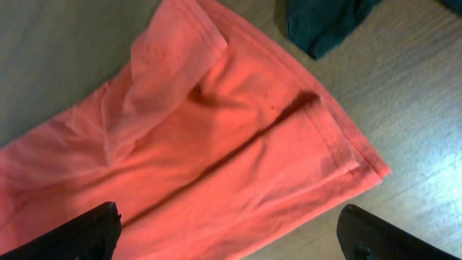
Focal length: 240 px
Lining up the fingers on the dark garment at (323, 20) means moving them three inches to the right and three inches up.
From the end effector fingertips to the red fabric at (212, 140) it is six inches.
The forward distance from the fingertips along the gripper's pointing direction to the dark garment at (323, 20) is five inches.
